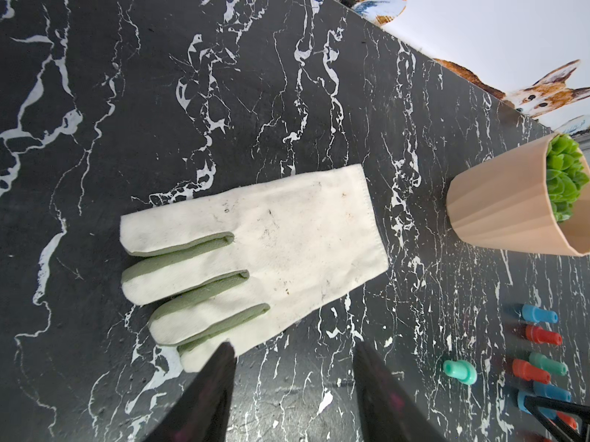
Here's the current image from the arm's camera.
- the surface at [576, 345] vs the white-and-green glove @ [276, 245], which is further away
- the surface at [576, 345]
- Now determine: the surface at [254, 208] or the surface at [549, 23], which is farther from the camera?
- the surface at [549, 23]
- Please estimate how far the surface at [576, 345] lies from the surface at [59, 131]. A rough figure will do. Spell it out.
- eighty-six centimetres
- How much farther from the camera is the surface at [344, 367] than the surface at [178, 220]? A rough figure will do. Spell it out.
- six centimetres
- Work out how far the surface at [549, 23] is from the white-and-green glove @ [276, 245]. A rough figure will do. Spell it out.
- fifty-two centimetres
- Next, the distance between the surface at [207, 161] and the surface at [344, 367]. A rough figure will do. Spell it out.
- twenty-five centimetres
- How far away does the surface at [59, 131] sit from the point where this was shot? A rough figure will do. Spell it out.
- nineteen centimetres
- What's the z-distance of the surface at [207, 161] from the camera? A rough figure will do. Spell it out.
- twenty-three centimetres
